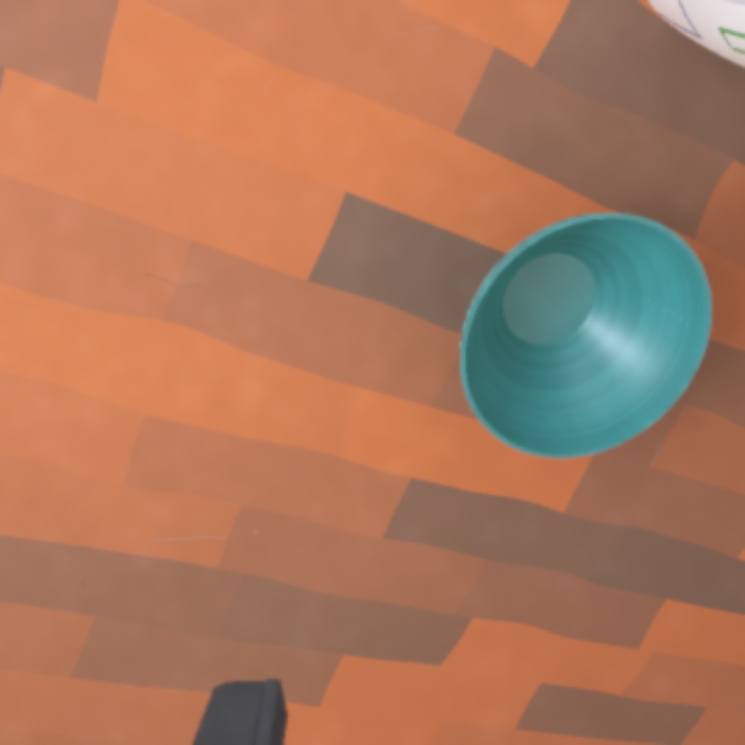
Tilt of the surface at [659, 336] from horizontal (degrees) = 57
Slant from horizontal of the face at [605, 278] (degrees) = 47
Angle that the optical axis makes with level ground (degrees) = 60
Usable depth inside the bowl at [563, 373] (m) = 0.034
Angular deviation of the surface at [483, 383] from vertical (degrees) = 30
